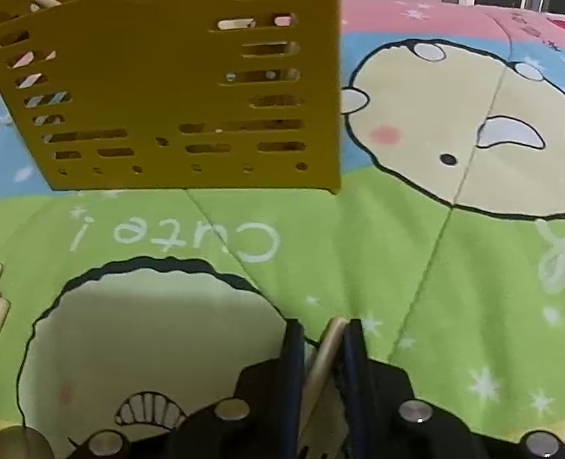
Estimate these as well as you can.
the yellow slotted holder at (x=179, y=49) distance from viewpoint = 131 mm.
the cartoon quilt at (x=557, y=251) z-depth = 129 mm.
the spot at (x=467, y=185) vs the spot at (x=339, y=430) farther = The spot at (x=467, y=185).
